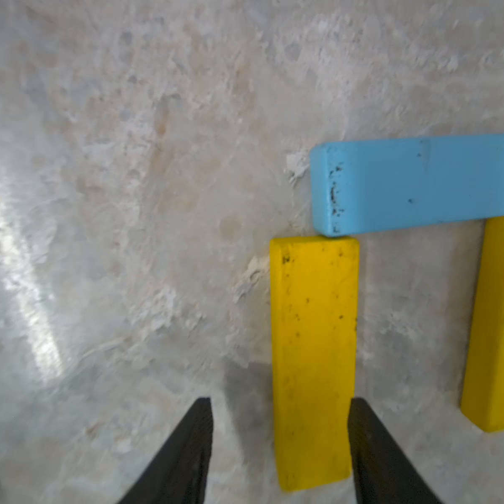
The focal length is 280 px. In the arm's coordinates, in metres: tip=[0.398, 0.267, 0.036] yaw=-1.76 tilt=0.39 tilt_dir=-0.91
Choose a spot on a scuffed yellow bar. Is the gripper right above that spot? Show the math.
Scuffed yellow bar: at (313, 340)
Going straight down, the gripper lands at: (281, 402)
Error right in the picture ≈ 0.011 m
Error up in the picture ≈ 0.021 m
Picture right, in the arm's axes = (cos(yaw), sin(yaw)) = (cos(-1.76), sin(-1.76)) = (-0.188, -0.982)
Picture up, in the arm's axes = (-sin(yaw), cos(yaw)) = (0.982, -0.188)
Move = error right · picture right + error up · picture up = 0.011 · (-0.188, -0.982) + 0.021 · (0.982, -0.188) = (0.019, -0.015) m
New position = tip + move = (0.398, 0.267) + (0.019, -0.015) = (0.417, 0.252) m
Length of the move = √(0.019² + (-0.015)²) = 0.024 m
Lined up (within 0.02 m)? 0.024 ≥ 0.02, so no
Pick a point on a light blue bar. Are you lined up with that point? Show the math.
Light blue bar: at (426, 184)
Going straight down, the gripper lands at: (281, 402)
Error right in the picture ≈ 0.051 m
Error up in the picture ≈ 0.072 m
Picture right, in the arm's axes = (cos(yaw), sin(yaw)) = (cos(-1.76), sin(-1.76)) = (-0.188, -0.982)
Picture up, in the arm's axes = (-sin(yaw), cos(yaw)) = (0.982, -0.188)
Move = error right · picture right + error up · picture up = 0.051 · (-0.188, -0.982) + 0.072 · (0.982, -0.188) = (0.061, -0.064) m
New position = tip + move = (0.398, 0.267) + (0.061, -0.064) = (0.459, 0.203) m
Length of the move = √(0.061² + (-0.064)²) = 0.088 m
Lined up (within 0.02 m)? 0.088 ≥ 0.02, so no
